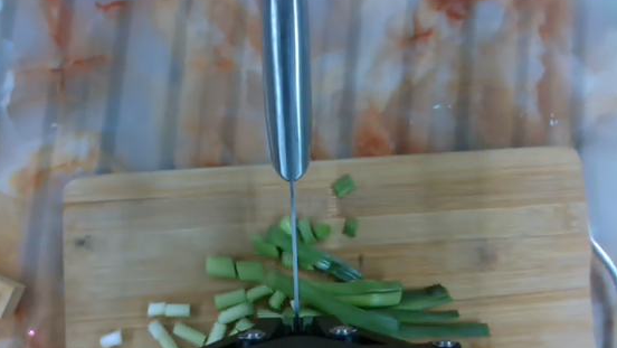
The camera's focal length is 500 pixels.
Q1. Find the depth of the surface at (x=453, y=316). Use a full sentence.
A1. From the lens, the surface at (x=453, y=316) is about 316 millimeters away.

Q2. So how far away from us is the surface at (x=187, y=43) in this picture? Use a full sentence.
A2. Relative to the camera, the surface at (x=187, y=43) sits at a depth of 357 millimeters.

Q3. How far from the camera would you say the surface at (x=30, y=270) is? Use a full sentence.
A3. The surface at (x=30, y=270) sits 332 millimeters from the camera.

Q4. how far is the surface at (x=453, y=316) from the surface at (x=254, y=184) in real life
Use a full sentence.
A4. The segment joining the surface at (x=254, y=184) and the surface at (x=453, y=316) has a length of 152 millimeters.

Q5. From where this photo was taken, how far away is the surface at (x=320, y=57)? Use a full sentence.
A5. The z-distance from the camera to the surface at (x=320, y=57) is 358 millimeters.

